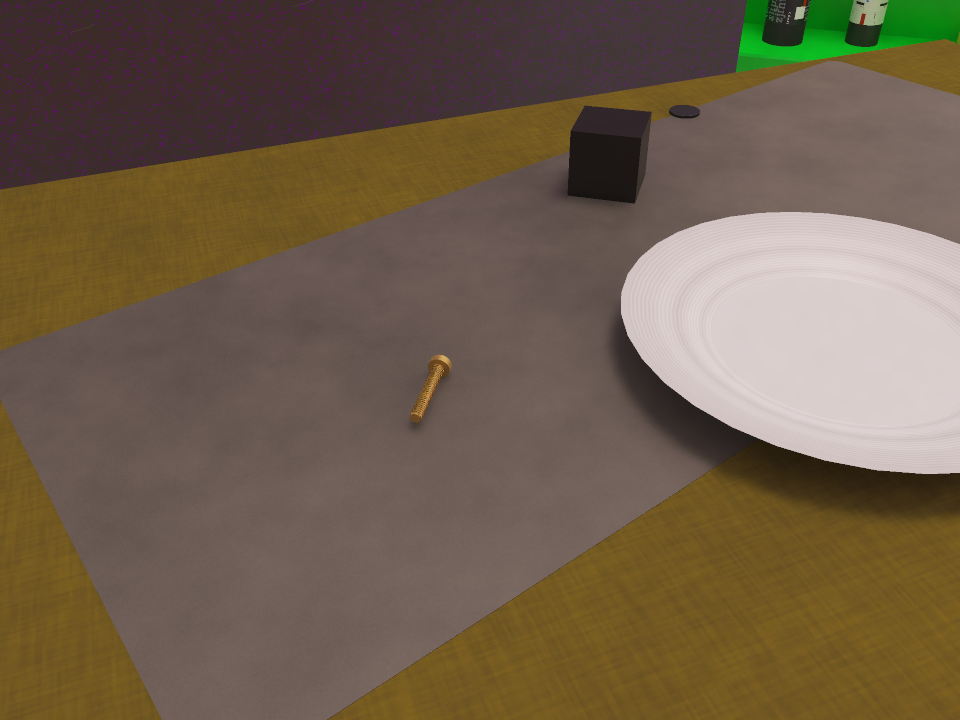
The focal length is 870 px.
ok so the coin at (684, 111) and the plate at (810, 334), which one is further away from the camera in this shot
A: the plate
B: the coin
B

The surface at (260, 707) nearer to the lens than the bolt at (437, 372)?
A: Yes
B: No
A

how about the surface at (923, 192), is it farther than 260 mm from the camera
A: Yes
B: No
A

In this picture, how far from the camera is the cube at (608, 153)?
A: 853 mm
B: 1523 mm
C: 477 mm
D: 267 mm
C

How far away from the viewer does the surface at (790, 263) sit?
A: 257 mm
B: 421 mm
B

Looking at this photo, what's the depth of the surface at (759, 252)?
A: 156 mm
B: 257 mm
C: 700 mm
D: 424 mm
D

The surface at (5, 321) and the surface at (875, 4): which of them is farther from the lens?
A: the surface at (875, 4)
B: the surface at (5, 321)
A

